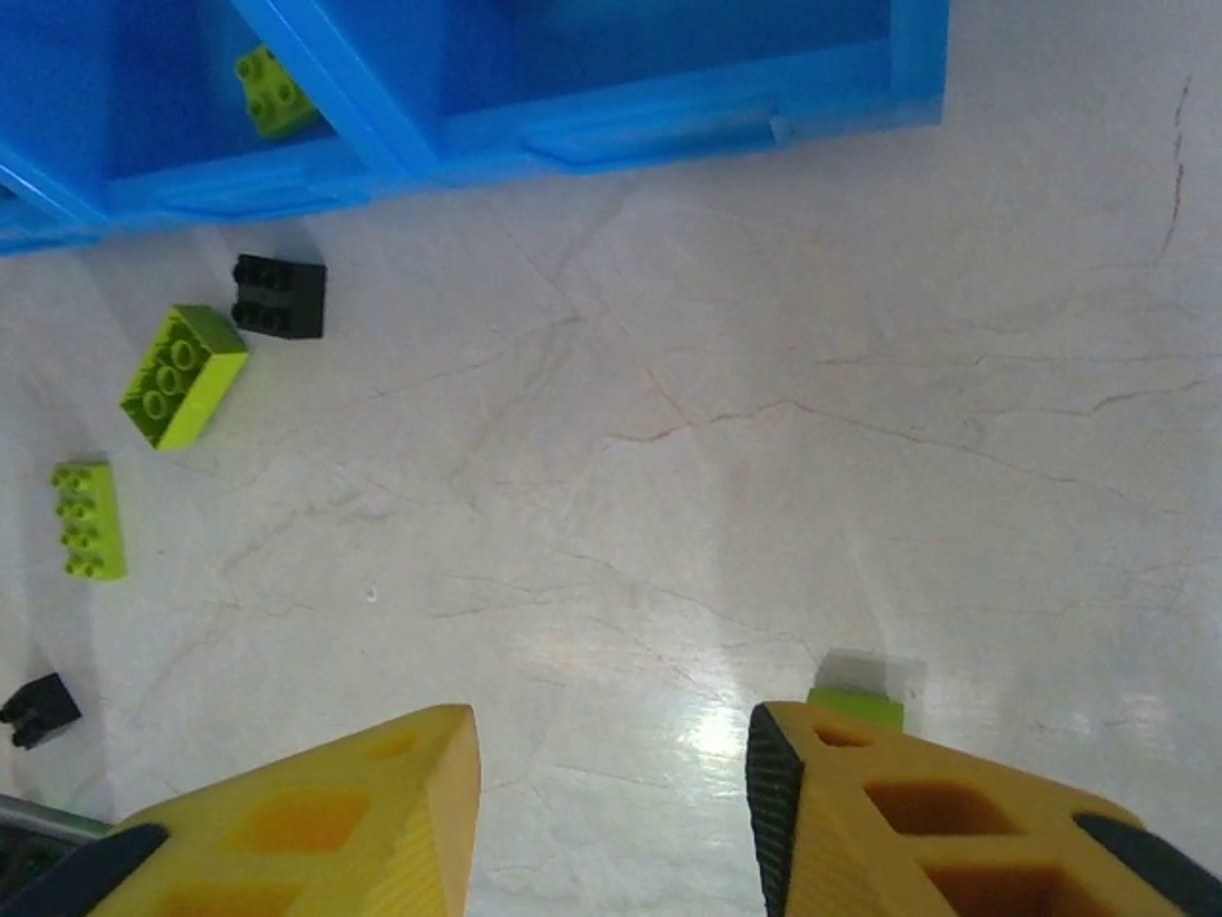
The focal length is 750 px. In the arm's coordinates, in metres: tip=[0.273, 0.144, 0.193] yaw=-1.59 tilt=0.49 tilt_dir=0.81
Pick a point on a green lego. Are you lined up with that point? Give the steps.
Green lego: pixel (184, 375)
Where the gripper would land: (803, 496)
Offset right in the image ≈ -0.270 m
Offset up in the image ≈ 0.044 m
Image right, in the arm's axes = (cos(yaw), sin(yaw)) = (cos(-1.59), sin(-1.59)) = (-0.019, -1.000)
Image up, in the arm's axes = (-sin(yaw), cos(yaw)) = (1.000, -0.019)
Move = offset right · image right + offset up · image up = -0.270 · (-0.019, -1.000) + 0.044 · (1.000, -0.019) = (0.049, 0.269) m
New position = tip + move = (0.273, 0.144) + (0.049, 0.269) = (0.322, 0.413) m
Distance to move = √(0.049² + 0.269²) = 0.273 m
Lined up (within 0.02 m)? 0.273 ≥ 0.02, so no
